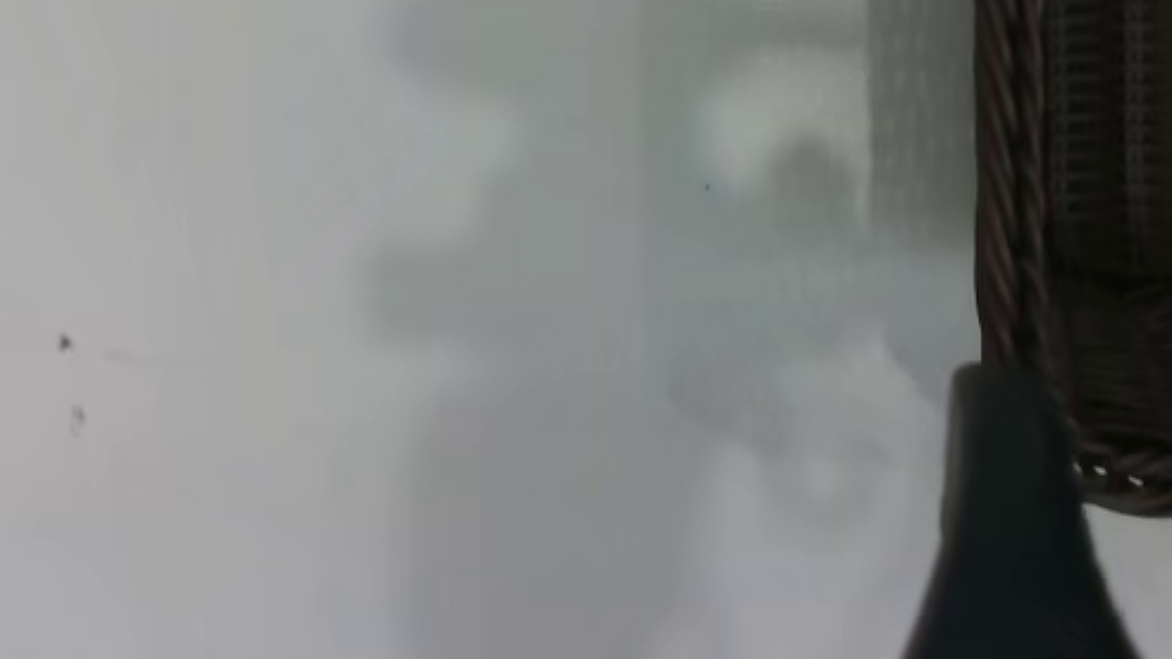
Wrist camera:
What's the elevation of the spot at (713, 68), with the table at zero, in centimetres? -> 0.0 centimetres
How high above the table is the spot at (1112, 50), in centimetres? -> 1.5 centimetres
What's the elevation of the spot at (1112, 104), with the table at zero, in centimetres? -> 1.6 centimetres
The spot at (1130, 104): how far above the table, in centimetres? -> 1.6 centimetres
